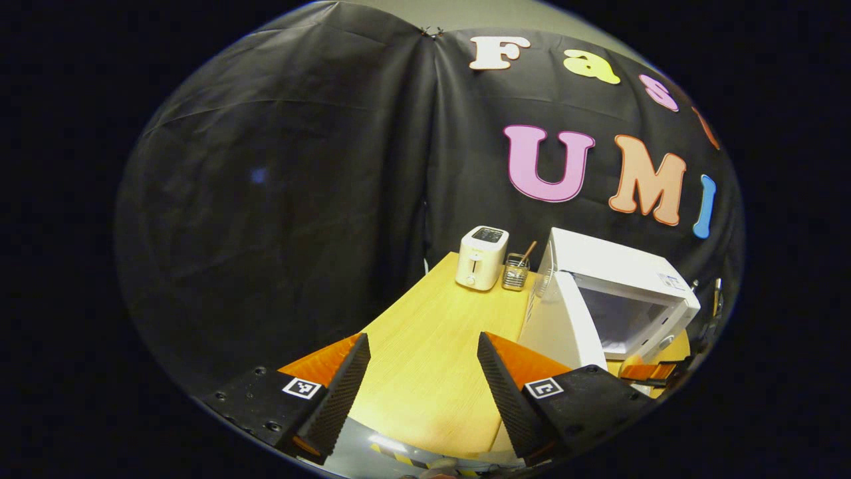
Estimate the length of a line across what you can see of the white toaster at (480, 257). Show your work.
Real span ~ 12.6 cm
Edges: (459, 253), (502, 262)
Span in the image = sqrt((502 - 459)**2 + (262 - 253)**2) = 44 px
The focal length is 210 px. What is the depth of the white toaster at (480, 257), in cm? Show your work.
Distance from the camera = focal length * real span / span in the image = 210 * 12.6 / 44 = 60.1 cm
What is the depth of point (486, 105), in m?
0.61
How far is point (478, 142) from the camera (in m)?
0.69
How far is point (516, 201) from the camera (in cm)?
71.1
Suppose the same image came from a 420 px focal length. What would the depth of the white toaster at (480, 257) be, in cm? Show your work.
Distance from the camera = focal length * real span / span in the image = 420 * 12.6 / 44 = 120.3 cm
